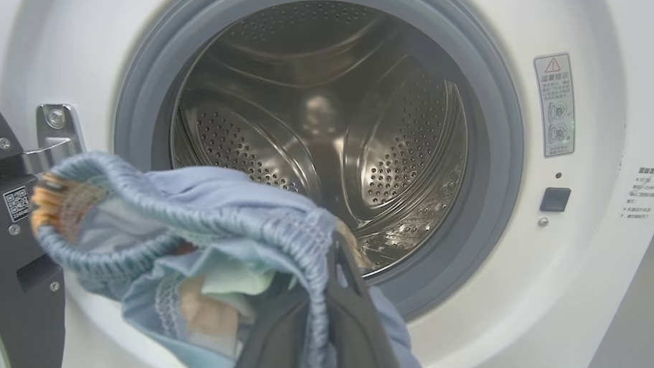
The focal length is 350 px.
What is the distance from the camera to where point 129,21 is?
0.256 metres

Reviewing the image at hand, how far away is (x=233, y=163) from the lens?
62.3 cm

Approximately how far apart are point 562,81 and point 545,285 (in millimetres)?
192

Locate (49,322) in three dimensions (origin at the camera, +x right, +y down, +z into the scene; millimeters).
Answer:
(-211, 106, 263)

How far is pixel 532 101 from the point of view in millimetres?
275

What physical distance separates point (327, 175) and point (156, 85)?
38.7cm

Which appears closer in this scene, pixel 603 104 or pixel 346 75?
pixel 603 104

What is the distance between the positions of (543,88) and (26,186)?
38.0 cm

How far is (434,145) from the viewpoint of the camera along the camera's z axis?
63.2 centimetres

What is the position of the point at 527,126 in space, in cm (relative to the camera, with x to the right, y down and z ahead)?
(16.2, -4.7, 28.5)

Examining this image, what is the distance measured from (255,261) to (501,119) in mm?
253

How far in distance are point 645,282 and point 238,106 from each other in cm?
114.3

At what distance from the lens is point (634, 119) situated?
26.3 cm

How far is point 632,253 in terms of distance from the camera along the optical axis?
1.027 feet

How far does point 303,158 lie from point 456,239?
33.6cm

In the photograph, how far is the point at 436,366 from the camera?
1.233 feet

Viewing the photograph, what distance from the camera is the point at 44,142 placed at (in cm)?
27.8

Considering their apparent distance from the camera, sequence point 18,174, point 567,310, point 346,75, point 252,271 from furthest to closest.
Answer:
point 346,75 > point 567,310 > point 18,174 > point 252,271

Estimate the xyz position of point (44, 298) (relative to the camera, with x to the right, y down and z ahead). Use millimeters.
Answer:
(-211, 85, 257)

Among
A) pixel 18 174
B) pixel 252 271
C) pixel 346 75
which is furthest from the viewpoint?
pixel 346 75

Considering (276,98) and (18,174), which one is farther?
(276,98)

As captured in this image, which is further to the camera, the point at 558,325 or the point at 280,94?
the point at 280,94

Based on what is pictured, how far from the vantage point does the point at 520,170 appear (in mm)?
301
